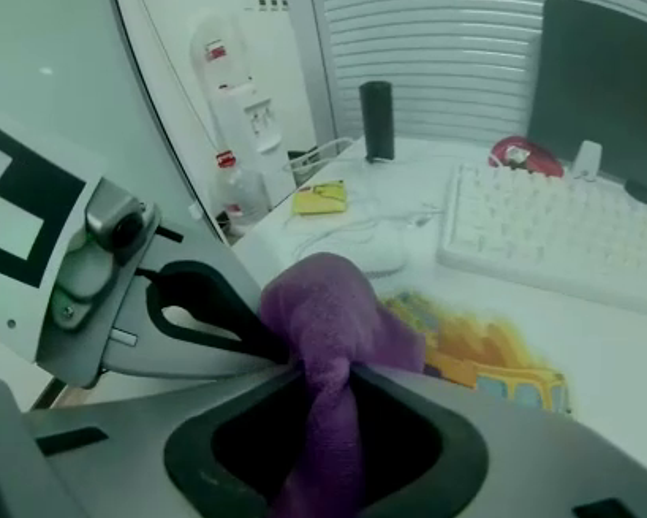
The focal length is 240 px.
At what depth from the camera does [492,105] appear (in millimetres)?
308

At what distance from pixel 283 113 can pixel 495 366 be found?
6.457 ft

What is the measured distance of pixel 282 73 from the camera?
4.992 feet

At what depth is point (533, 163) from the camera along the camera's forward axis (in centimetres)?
23.4

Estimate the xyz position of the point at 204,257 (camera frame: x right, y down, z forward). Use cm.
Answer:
(-7.4, -0.1, 14.1)

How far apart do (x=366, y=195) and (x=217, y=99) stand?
1449mm

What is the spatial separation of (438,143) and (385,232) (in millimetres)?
272

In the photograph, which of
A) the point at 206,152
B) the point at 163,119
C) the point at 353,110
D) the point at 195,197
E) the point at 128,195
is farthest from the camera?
the point at 206,152

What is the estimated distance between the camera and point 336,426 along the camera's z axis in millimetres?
85

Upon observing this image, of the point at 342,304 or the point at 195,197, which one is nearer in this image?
the point at 342,304

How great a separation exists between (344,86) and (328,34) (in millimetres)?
111

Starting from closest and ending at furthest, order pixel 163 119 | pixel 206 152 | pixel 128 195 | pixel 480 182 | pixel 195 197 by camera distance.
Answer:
pixel 128 195 → pixel 480 182 → pixel 163 119 → pixel 195 197 → pixel 206 152

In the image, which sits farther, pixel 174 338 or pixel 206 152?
pixel 206 152

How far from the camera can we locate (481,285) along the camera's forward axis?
17.5 centimetres

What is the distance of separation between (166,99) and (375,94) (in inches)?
54.76

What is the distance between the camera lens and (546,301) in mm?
150

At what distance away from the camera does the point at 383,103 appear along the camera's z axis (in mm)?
286

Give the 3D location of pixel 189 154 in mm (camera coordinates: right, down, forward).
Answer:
(-812, -620, 1251)

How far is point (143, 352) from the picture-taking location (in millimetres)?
98

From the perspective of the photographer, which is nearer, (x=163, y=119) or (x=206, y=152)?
(x=163, y=119)

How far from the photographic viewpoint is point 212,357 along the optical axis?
120mm

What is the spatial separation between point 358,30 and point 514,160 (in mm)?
358

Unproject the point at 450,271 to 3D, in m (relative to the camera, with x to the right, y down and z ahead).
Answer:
(0.108, 0.012, 0.190)
